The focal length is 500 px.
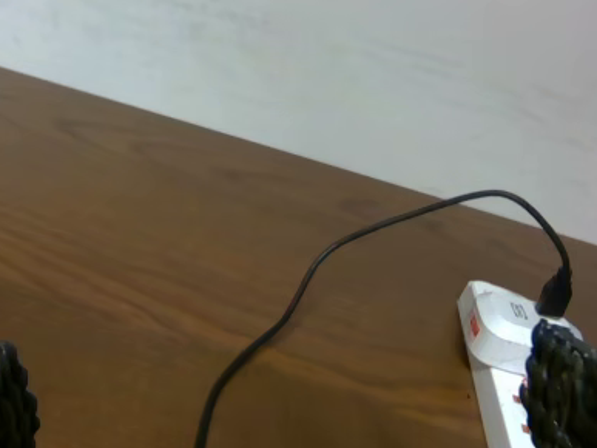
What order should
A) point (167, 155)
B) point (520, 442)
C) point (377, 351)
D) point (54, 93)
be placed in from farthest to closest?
point (54, 93) > point (167, 155) > point (377, 351) > point (520, 442)

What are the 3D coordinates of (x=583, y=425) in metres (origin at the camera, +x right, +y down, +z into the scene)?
(0.046, 0.033, 0.085)

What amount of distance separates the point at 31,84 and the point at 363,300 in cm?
50.9

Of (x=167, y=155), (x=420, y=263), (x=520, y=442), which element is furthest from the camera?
(x=167, y=155)

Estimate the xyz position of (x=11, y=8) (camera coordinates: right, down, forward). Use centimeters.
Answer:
(-36.1, -27.1, 59.5)

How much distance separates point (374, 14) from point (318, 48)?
0.228ft

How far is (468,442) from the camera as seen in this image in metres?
0.318

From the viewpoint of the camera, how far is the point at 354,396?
1.065 feet

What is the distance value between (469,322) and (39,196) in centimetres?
36.1

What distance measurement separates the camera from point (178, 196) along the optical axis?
1.556 feet

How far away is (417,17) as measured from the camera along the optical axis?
53.4 centimetres

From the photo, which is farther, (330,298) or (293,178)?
(293,178)

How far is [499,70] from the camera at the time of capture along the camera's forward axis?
0.548m

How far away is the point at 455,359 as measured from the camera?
380 mm

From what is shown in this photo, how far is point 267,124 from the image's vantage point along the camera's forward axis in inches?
24.19

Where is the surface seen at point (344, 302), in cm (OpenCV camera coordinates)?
(3.6, 6.2, 40.4)

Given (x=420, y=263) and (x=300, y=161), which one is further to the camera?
(x=300, y=161)

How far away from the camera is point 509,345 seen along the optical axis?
33.0 cm

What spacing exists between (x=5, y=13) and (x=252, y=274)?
49.3 centimetres

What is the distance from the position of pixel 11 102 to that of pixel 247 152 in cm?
28.2

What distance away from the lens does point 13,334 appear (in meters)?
0.294

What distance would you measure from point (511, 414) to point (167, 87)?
0.506 meters
